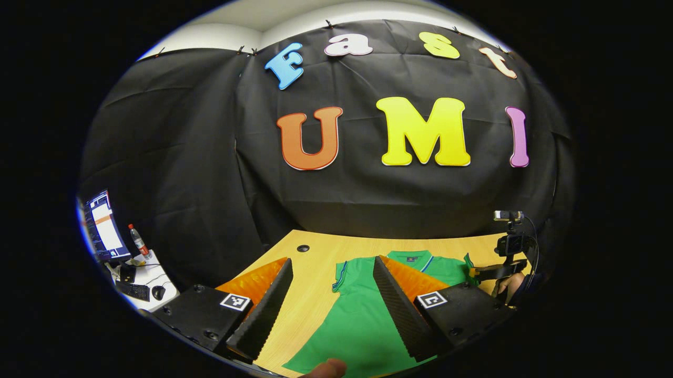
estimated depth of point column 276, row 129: 70.0 cm.
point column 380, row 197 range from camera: 63.0 cm.
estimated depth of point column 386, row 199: 62.4 cm.
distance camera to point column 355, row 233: 72.1 cm.
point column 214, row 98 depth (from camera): 51.7 cm.
